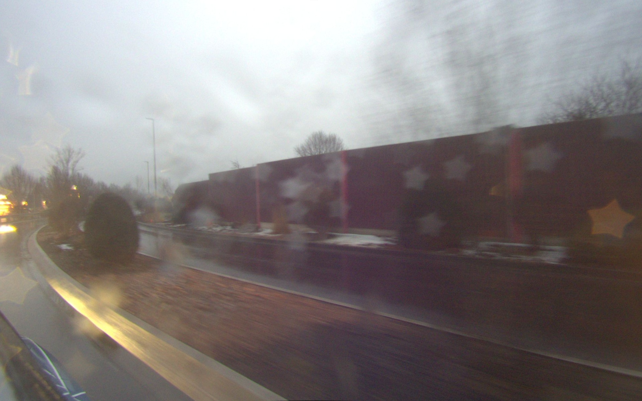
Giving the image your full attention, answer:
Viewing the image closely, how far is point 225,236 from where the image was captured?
14.9m

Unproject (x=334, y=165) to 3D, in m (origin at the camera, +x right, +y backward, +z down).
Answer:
(0.74, -13.56, -1.34)

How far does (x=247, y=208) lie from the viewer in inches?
721

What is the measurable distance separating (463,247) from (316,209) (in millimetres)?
5118

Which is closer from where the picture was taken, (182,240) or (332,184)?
(332,184)

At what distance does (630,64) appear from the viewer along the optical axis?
1777 millimetres

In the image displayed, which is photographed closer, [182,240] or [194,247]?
[194,247]

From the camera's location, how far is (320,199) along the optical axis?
12.1 metres

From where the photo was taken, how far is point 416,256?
8.65 m

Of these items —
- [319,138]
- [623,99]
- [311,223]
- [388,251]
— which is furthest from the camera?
[319,138]

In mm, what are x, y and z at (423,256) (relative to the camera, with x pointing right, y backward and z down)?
(2739, -8528, 1424)

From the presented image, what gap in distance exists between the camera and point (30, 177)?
153ft

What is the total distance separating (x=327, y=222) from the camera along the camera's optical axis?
12.3m

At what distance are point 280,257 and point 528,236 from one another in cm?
1232

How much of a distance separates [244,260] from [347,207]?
7992 millimetres

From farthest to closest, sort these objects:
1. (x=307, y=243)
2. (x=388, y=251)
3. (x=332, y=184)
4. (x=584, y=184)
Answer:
(x=332, y=184) → (x=307, y=243) → (x=388, y=251) → (x=584, y=184)

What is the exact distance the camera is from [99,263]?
785 cm

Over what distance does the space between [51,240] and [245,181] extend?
29.2 feet

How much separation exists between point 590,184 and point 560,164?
584 mm

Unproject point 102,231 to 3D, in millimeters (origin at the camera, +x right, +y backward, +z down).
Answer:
(-4583, -7157, 661)

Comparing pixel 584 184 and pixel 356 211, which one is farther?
pixel 356 211

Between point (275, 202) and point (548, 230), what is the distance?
1501 centimetres

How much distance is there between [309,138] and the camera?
2466 inches
